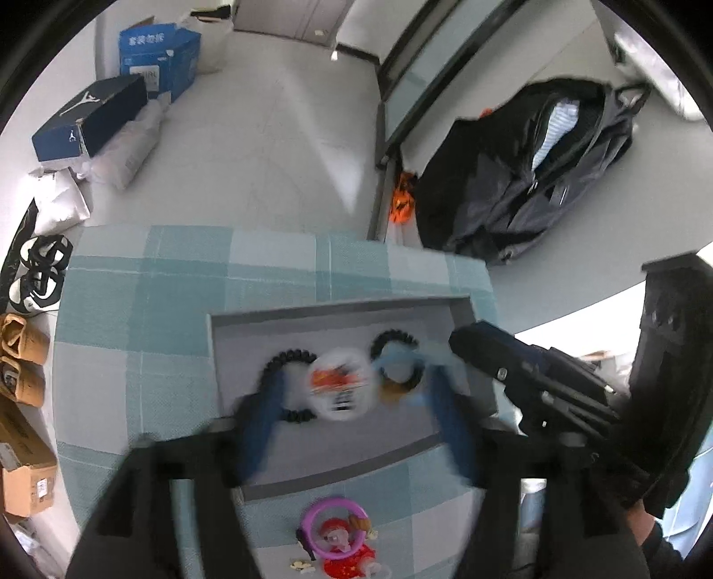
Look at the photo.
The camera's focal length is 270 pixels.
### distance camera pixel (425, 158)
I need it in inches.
Its depth is about 30 in.

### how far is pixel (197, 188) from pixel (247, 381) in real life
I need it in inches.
It comes to 29 in.

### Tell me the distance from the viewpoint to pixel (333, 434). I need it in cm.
18 cm from the camera.

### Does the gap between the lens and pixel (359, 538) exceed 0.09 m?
Yes

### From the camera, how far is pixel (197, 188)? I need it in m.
The depth is 0.65 m.

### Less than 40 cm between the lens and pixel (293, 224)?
No

